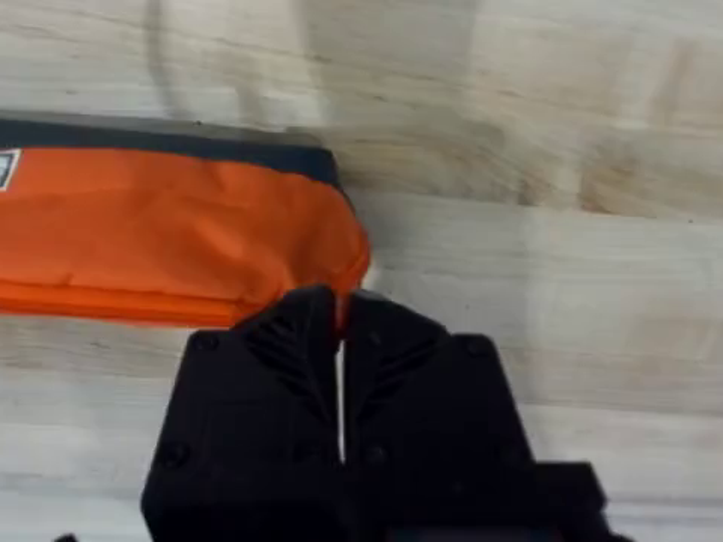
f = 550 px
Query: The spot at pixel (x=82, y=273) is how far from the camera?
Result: 19.7 cm
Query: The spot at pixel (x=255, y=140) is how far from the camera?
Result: 27.1 cm
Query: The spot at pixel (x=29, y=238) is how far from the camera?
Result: 20.3 cm
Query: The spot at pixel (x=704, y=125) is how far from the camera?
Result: 28.5 cm
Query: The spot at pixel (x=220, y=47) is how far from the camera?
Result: 24.9 cm
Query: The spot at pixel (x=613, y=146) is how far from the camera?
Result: 28.6 cm
